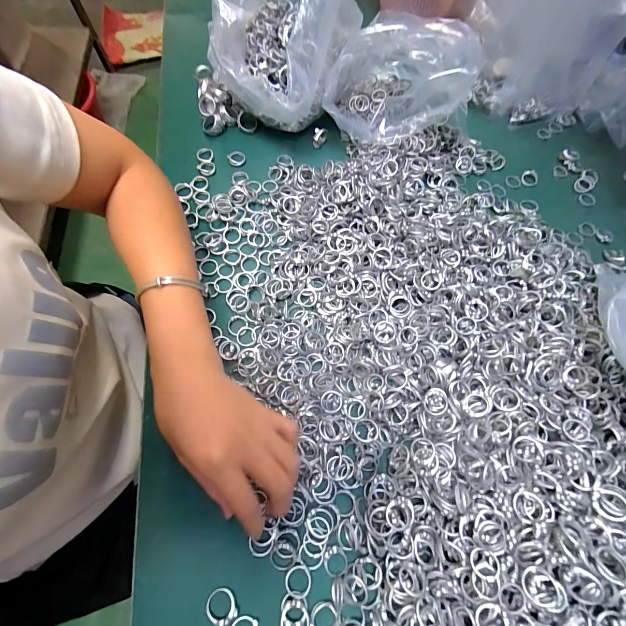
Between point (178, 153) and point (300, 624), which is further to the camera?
point (178, 153)

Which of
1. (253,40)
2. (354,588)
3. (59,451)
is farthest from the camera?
(253,40)

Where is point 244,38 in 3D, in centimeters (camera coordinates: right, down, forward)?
(-8.4, -33.2, 40.5)

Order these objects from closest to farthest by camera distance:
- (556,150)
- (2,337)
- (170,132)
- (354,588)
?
(2,337) → (354,588) → (556,150) → (170,132)

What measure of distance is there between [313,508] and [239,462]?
0.328ft

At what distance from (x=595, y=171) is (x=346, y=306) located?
1.325 feet

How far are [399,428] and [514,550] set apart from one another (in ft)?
0.374

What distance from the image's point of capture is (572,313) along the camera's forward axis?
336mm

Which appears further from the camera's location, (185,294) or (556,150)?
(556,150)

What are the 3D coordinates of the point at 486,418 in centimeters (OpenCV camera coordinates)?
(14.8, 9.0, 28.2)

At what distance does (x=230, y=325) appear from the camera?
0.338 m

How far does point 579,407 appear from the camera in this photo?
29.4cm

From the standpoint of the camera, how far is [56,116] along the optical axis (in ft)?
0.769

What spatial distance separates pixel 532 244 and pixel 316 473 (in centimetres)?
34.1

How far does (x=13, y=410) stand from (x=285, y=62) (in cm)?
43.8

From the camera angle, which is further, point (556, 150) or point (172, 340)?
point (556, 150)

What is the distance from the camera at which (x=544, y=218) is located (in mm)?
413

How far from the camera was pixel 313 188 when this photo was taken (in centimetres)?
39.9

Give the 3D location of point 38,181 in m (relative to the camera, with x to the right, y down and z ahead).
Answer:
(-0.192, -0.091, 0.229)

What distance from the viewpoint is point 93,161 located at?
0.878 ft

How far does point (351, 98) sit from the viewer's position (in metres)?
0.434

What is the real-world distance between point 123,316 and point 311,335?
25.3 cm

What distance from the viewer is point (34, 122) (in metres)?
0.222
